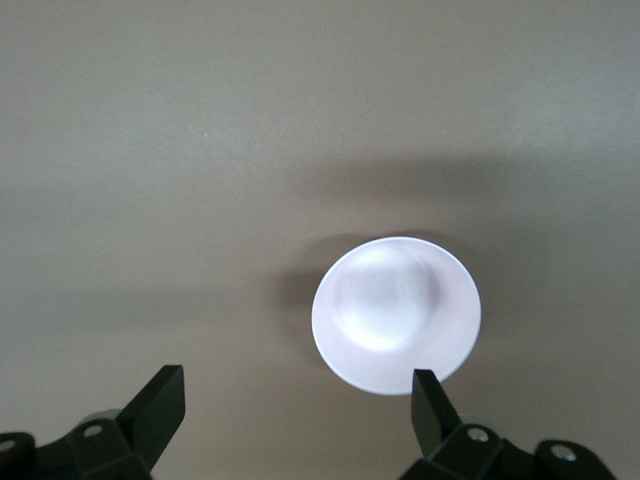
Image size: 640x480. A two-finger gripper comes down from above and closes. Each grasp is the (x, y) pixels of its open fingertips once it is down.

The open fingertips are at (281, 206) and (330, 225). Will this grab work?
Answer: No

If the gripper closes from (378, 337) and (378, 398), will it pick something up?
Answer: Yes

